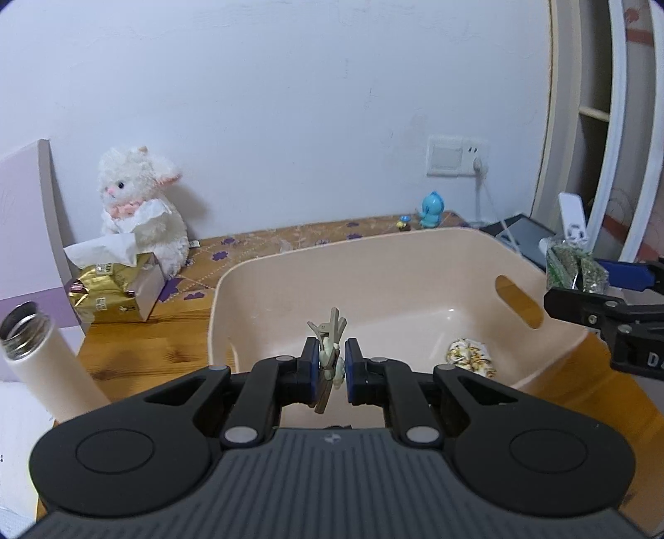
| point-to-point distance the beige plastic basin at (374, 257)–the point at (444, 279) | 10.6 centimetres |
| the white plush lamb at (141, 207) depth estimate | 40.8 centimetres |
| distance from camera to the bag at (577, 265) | 15.0 centimetres |
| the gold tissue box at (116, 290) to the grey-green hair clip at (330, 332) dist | 37.6 centimetres |
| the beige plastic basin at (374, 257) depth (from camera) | 33.0 centimetres |
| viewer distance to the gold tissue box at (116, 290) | 36.0 centimetres |
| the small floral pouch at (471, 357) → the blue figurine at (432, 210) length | 37.2 centimetres |
